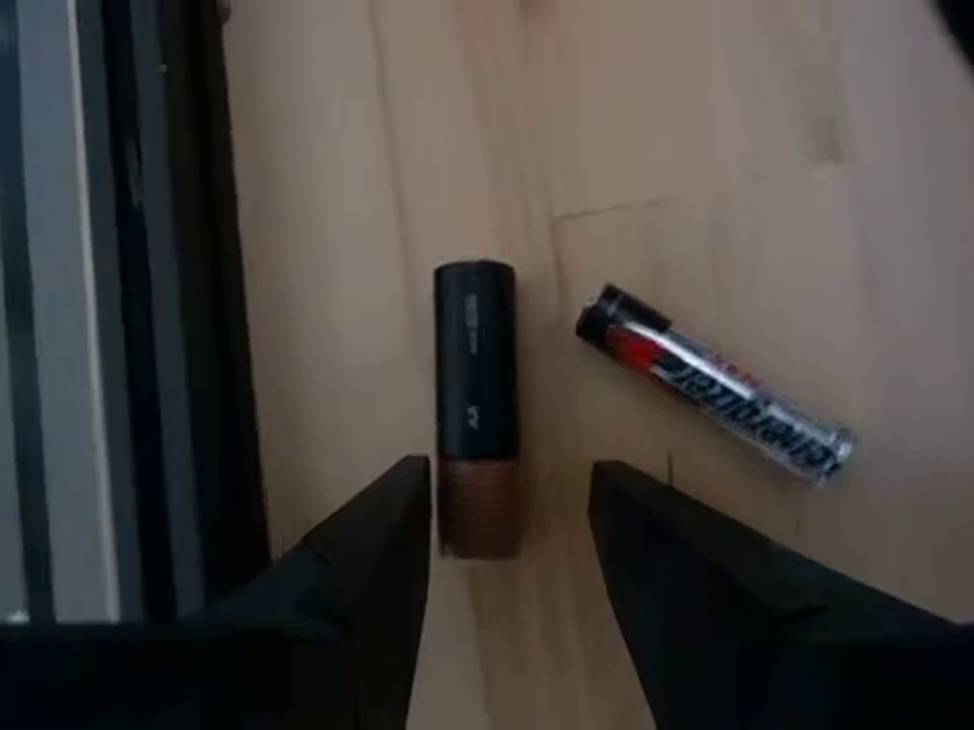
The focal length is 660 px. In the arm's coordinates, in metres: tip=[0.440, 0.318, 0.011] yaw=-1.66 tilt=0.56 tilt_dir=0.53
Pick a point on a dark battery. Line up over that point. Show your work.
Dark battery: pixel (477, 406)
Going straight down, the gripper lands at: (509, 486)
Error right in the image ≈ -0.002 m
Error up in the image ≈ 0.013 m
Image right, in the arm's axes = (cos(yaw), sin(yaw)) = (cos(-1.66), sin(-1.66)) = (-0.089, -0.996)
Image up, in the arm's axes = (-sin(yaw), cos(yaw)) = (0.996, -0.089)
Move = error right × image right + error up × image up = -0.002 × (-0.089, -0.996) + 0.013 × (0.996, -0.089) = (0.013, 0.001) m
New position = tip + move = (0.440, 0.318) + (0.013, 0.001) = (0.453, 0.319) m
Distance to move = √(0.013² + 0.001²) = 0.013 m
Lined up already (within 0.02 m)? 0.013 < 0.02, so yes
